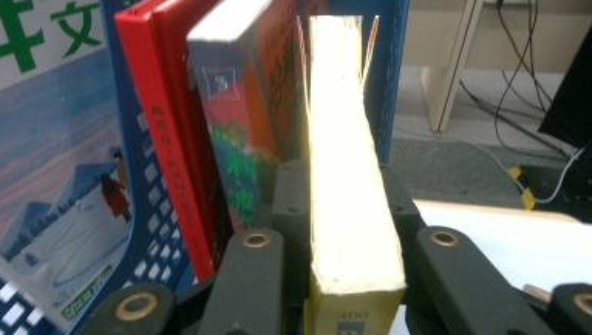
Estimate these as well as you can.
**Question:** How far is the point at 585,150 away from the yellow-edged book at 337,93? In centimetres, please. Number only.
**Answer:** 143.7

**Question:** What depth would a depth sensor at the camera report for the yellow-edged book at 337,93? In centimetres, please. Number only.
**Answer:** 11.3

**Question:** how much farther is the point at 464,164 compared to the red book at 166,93
In centimetres, please. Number only.
**Answer:** 132.3

**Question:** Which is nearer to the camera, would you say: the point at 585,150 or the green-and-orange book at 238,116?
**Answer:** green-and-orange book at 238,116

**Question:** Say whether the point at 527,125 sits closer to the lens than the point at 288,219 does.
**Answer:** No

